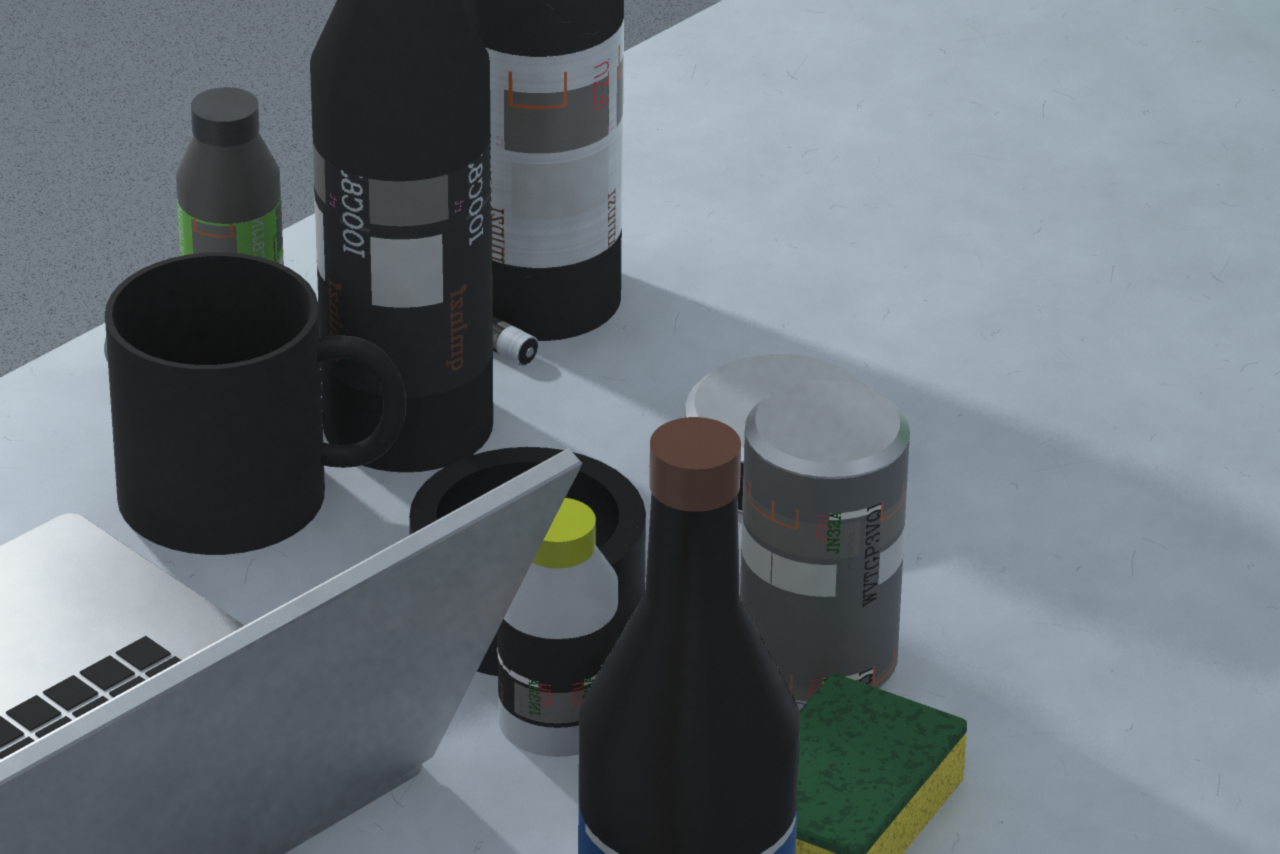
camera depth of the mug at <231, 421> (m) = 1.92
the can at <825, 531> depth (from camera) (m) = 1.82
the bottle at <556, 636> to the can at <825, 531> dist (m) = 0.11
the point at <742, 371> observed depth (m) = 2.01
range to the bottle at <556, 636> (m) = 1.81
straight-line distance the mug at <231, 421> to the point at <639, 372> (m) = 0.23
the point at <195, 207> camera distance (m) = 2.04
